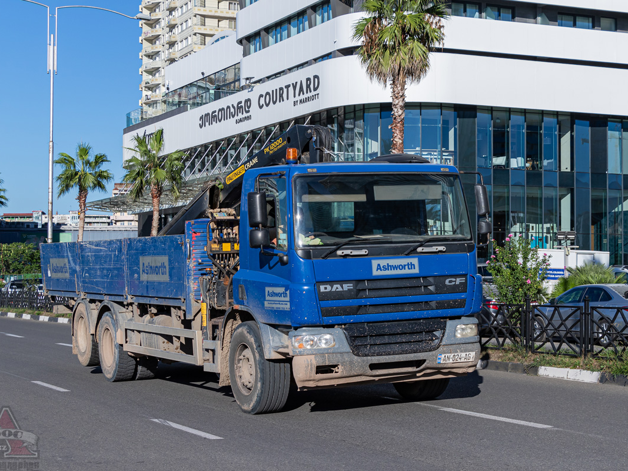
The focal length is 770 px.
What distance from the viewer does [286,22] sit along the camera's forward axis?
4508cm

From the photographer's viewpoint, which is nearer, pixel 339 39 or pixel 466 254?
pixel 466 254

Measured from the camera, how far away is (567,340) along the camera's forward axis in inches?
530

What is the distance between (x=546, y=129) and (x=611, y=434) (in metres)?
36.6

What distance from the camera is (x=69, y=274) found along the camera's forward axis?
48.0 ft

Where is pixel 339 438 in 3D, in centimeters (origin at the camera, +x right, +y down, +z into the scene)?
(25, 198, 753)

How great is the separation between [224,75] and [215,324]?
43447 mm

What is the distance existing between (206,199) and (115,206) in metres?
42.6

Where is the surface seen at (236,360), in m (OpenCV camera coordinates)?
(-0.90, 1.45, 9.02)

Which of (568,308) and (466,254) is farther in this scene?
(568,308)

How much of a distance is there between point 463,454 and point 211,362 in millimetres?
3892

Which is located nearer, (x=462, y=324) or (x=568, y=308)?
(x=462, y=324)

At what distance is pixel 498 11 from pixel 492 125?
6.06 metres

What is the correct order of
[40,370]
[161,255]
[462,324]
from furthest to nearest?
[40,370]
[161,255]
[462,324]

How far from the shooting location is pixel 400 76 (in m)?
22.5

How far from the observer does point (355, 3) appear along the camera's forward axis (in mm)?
39768

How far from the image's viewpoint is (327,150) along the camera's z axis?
38.4 ft

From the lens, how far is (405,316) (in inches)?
330

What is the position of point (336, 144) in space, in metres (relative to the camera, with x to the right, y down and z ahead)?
(1.20, -4.87, 41.48)

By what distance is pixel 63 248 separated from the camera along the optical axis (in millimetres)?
15032

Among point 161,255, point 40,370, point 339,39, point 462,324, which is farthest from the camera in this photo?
point 339,39

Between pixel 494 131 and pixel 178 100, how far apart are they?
24184 millimetres

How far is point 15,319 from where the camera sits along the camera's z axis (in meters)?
32.9
